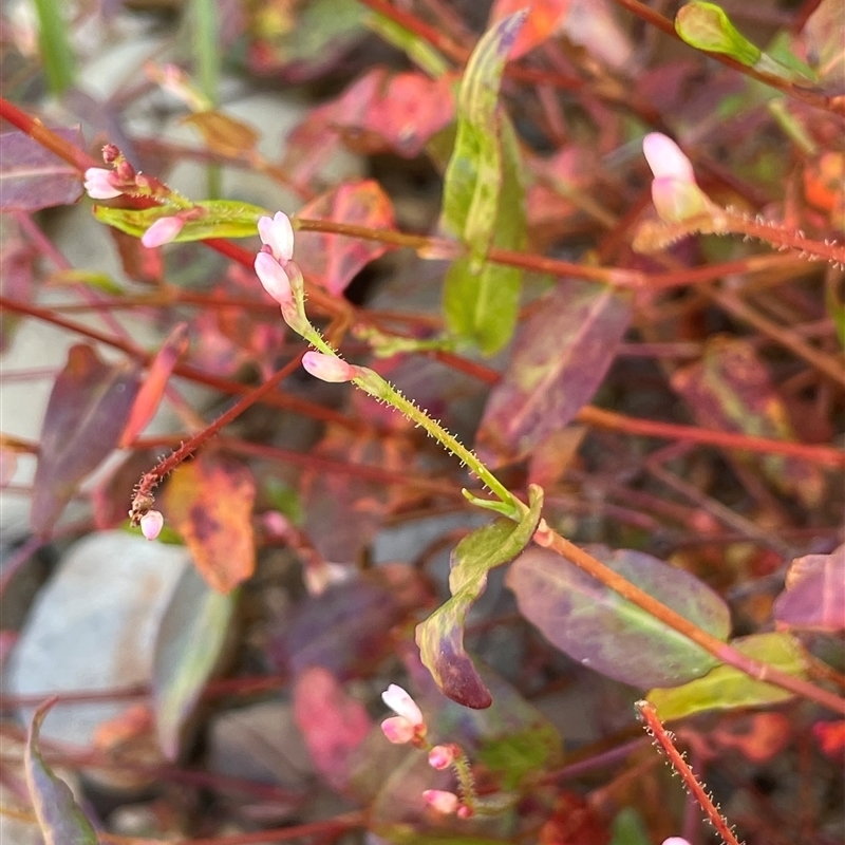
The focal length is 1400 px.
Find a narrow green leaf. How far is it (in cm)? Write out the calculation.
Pixel: (479, 141)
Edge pixels: (474, 257), (504, 18)
Span in the image = sqrt((504 - 474)^2 + (257 - 18)^2) = 241 px
Real span ≈ 2.6 cm
Distance from the camera = focal length * real span / span in the image = 1400 * 2.6 / 241 = 15.1 cm
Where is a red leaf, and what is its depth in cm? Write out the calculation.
Pixel: (78, 429)
Edge pixels: (36, 532), (106, 363)
Span in the image = sqrt((106 - 36)^2 + (532 - 363)^2) = 183 px
Real span ≈ 2.2 cm
Distance from the camera = focal length * real span / span in the image = 1400 * 2.2 / 183 = 16.8 cm
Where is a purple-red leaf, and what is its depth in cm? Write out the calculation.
Pixel: (618, 618)
Edge pixels: (506, 580), (724, 639)
Span in the image = sqrt((724 - 506)^2 + (639 - 580)^2) = 226 px
Real span ≈ 2.4 cm
Distance from the camera = focal length * real span / span in the image = 1400 * 2.4 / 226 = 14.9 cm
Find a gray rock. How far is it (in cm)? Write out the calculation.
Pixel: (95, 628)
Edge pixels: (42, 734), (144, 540)
Span in the image = sqrt((144 - 42)^2 + (734 - 540)^2) = 219 px
Real span ≈ 4.0 cm
Distance from the camera = focal length * real span / span in the image = 1400 * 4.0 / 219 = 25.6 cm
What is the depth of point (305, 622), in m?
0.212
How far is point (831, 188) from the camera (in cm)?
17.6
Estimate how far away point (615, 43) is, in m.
0.217
